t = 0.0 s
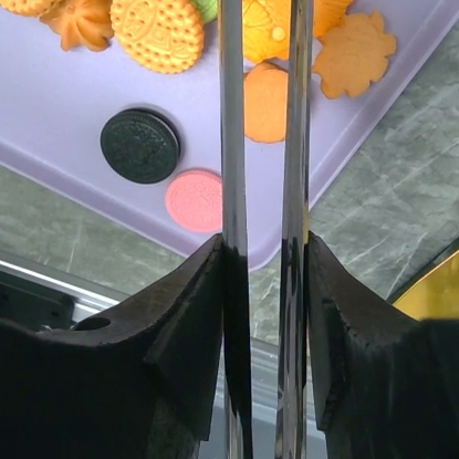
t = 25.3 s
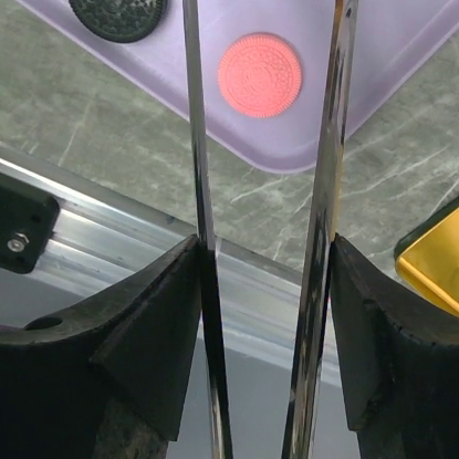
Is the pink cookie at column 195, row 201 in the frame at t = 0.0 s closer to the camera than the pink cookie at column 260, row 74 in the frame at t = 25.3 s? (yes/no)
no
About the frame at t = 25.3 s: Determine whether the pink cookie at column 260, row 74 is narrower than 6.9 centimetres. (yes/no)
yes
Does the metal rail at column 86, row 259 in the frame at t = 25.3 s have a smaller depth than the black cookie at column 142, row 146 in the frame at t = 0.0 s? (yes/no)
no
